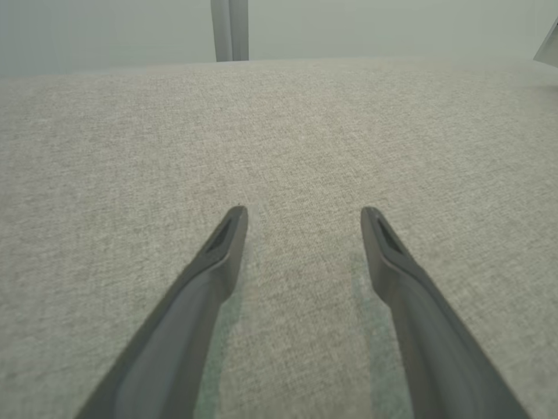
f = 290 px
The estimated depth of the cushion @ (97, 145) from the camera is 6.0 in.
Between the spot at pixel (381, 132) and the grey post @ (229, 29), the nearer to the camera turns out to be the spot at pixel (381, 132).
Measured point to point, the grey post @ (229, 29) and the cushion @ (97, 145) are 17.5 in apart.
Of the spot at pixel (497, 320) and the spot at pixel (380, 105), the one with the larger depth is the spot at pixel (380, 105).
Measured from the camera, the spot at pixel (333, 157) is 6.2 in away.
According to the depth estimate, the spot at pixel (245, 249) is 4.5 in from the camera.
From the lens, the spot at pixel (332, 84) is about 9.3 in away.
